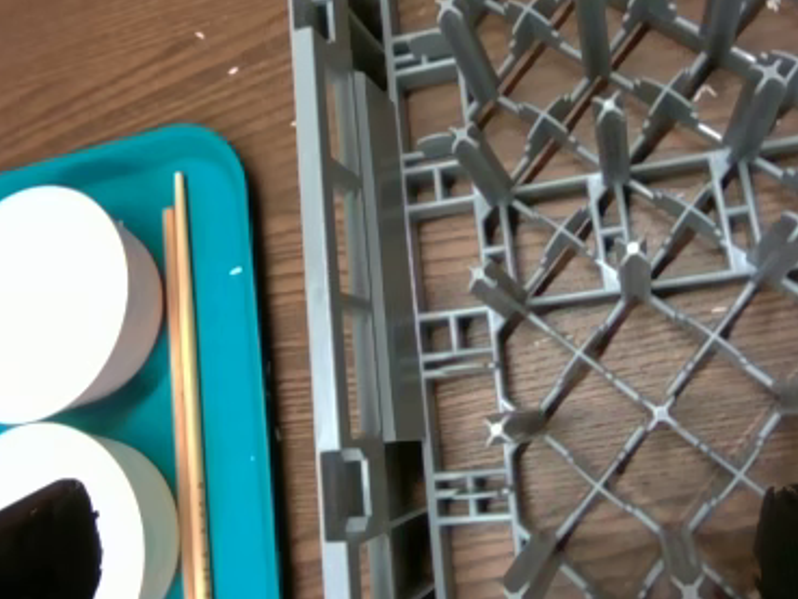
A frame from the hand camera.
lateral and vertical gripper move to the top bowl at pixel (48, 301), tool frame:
Left 8 in; down 4 in.
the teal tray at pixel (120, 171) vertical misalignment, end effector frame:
Down 2 in.
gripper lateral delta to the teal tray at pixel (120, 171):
Left 7 in.
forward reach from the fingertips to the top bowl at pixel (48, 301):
11 in.
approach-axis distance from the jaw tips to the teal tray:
13 in.
